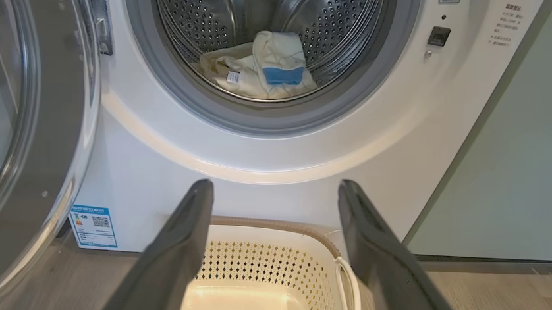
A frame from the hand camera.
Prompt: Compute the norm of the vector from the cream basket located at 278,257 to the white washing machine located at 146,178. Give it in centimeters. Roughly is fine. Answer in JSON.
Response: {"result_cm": 26}

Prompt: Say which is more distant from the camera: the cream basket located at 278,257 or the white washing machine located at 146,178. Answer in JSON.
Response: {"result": "cream basket"}

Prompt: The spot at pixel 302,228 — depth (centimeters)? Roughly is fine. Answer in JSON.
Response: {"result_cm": 54}

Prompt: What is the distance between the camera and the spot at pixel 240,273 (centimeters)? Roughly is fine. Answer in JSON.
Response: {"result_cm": 59}

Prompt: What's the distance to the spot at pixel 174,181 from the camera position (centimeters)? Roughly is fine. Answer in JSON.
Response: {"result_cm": 48}

